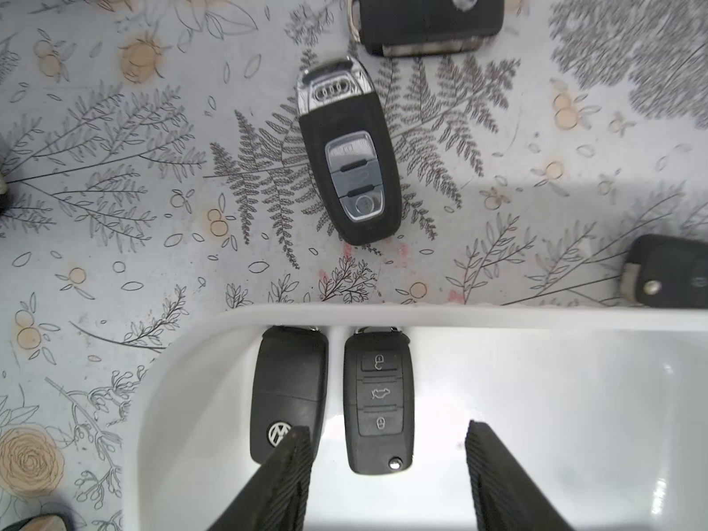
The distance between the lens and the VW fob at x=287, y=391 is 143 mm.
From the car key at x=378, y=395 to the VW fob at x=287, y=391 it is 43 mm.
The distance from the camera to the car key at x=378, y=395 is 138 mm.
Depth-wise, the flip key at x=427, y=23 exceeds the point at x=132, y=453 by 26 mm.
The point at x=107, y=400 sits 175 mm from the camera.
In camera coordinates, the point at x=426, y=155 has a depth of 147 mm.
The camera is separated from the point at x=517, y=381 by 147 mm.
